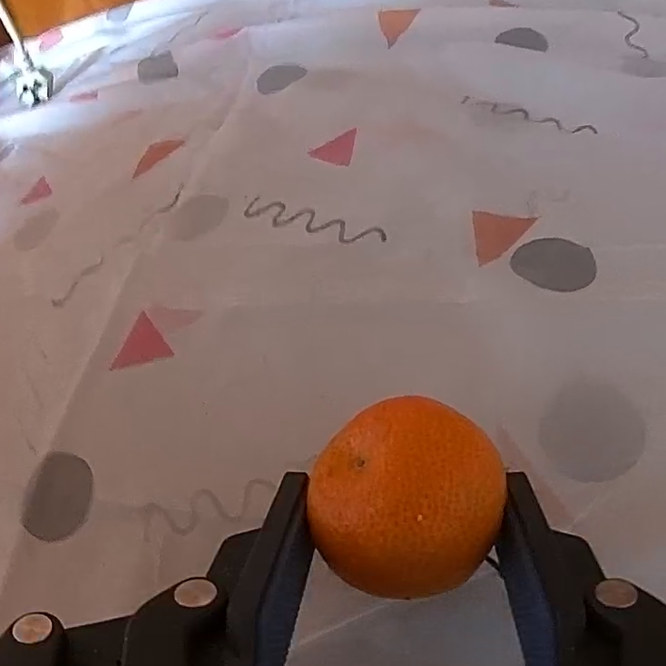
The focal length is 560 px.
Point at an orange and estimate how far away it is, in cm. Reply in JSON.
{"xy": [406, 489], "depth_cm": 9.6}
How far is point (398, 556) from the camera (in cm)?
9.4
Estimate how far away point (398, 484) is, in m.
0.096
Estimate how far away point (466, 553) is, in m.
0.097
